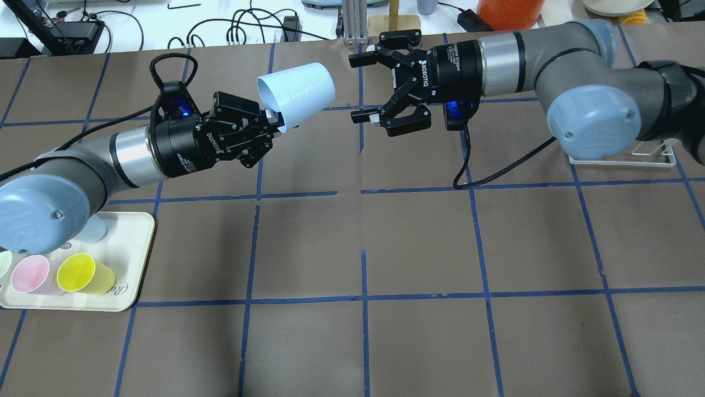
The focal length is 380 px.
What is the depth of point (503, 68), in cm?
46.9
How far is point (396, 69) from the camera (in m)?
0.52
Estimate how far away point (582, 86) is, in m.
0.39
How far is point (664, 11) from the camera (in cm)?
113.8
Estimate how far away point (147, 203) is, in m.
0.90
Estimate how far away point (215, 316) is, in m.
0.79
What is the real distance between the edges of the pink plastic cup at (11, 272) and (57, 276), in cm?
10.0
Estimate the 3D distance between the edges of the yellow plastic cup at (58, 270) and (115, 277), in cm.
10.0
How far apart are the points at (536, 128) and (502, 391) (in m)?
0.59
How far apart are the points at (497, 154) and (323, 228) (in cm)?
44.0
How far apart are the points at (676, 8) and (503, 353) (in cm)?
110.4
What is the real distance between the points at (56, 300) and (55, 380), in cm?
16.0
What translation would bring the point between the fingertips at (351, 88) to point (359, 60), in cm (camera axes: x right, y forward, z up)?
1.1, 1.1, 4.3
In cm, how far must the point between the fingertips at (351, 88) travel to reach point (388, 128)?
8.8
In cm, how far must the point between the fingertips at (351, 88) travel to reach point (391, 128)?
9.0
